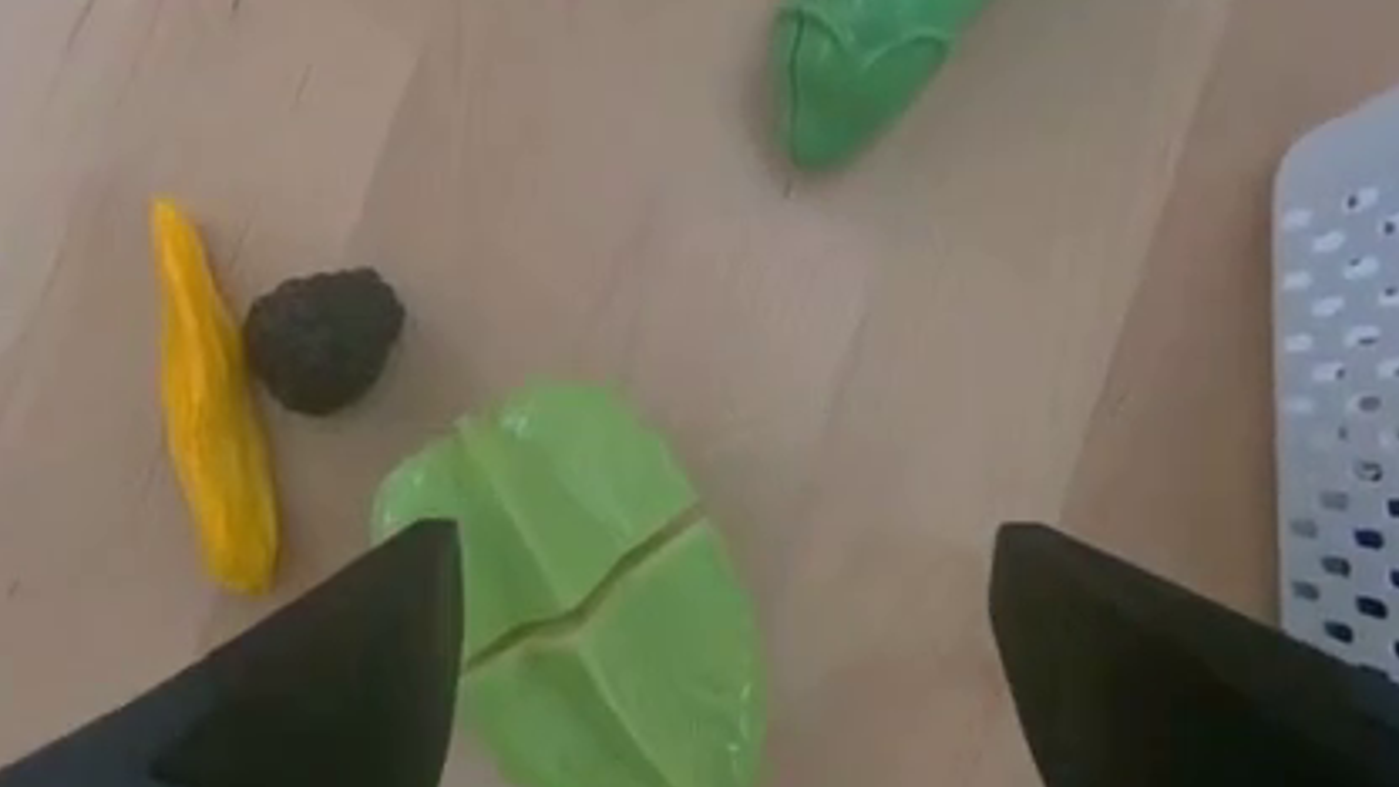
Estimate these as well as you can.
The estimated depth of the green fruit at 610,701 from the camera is 15.8 centimeters.
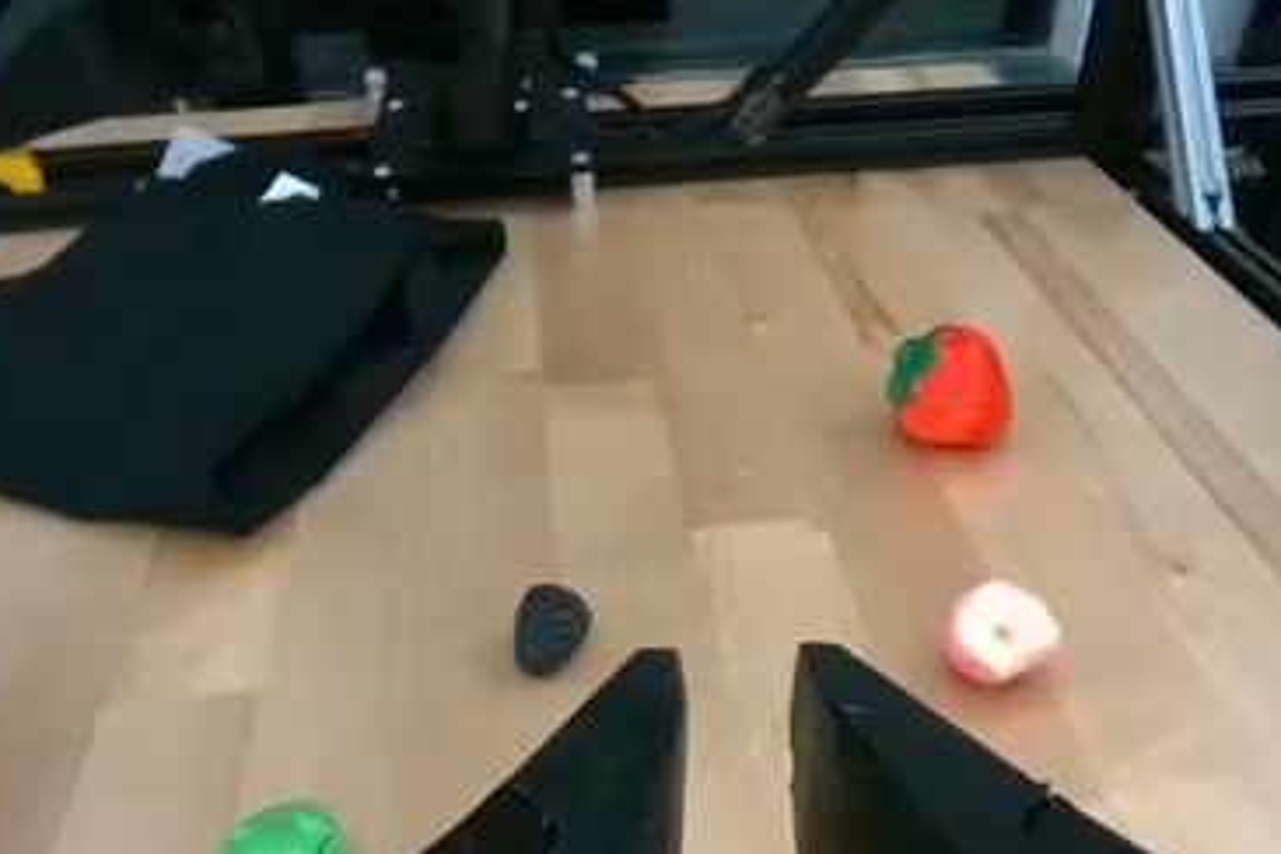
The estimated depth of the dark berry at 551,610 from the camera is 34.3 centimeters.
